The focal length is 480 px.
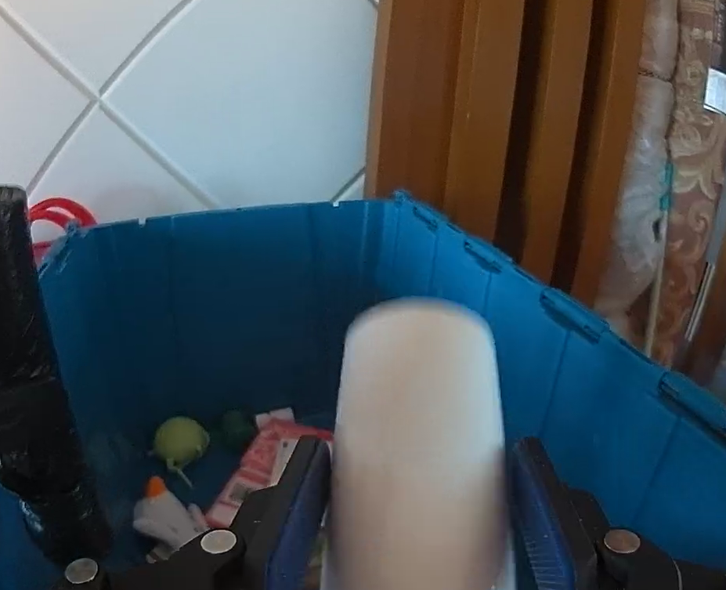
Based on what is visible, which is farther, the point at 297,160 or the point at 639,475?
the point at 297,160

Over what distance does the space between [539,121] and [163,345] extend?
0.63m

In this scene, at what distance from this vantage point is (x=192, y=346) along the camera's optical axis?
549mm

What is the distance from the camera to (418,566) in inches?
3.20

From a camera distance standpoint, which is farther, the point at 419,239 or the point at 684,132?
the point at 684,132

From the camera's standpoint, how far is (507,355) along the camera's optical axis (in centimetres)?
35.5

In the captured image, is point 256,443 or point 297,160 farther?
point 297,160

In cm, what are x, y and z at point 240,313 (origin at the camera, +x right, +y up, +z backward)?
(-14.5, -2.1, -55.6)

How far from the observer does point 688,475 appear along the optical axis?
197 mm

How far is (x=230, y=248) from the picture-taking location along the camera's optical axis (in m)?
0.53

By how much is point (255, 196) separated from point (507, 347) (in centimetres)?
52.5

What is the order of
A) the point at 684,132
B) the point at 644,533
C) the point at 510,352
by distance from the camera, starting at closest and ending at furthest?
the point at 644,533 < the point at 510,352 < the point at 684,132

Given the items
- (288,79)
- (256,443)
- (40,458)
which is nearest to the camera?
(40,458)

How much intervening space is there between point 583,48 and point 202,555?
2.695 feet

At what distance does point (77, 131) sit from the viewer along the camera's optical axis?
23.99 inches

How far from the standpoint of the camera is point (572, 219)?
0.81 meters

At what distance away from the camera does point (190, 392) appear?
22.39 inches

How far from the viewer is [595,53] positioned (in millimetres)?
686

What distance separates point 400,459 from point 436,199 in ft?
2.22

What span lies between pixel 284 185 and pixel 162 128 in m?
0.22

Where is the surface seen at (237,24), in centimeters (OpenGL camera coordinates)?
(-19.7, 40.2, -62.7)

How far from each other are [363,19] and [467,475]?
75.8 cm

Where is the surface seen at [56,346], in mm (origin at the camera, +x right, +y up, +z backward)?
(-244, -37, -326)
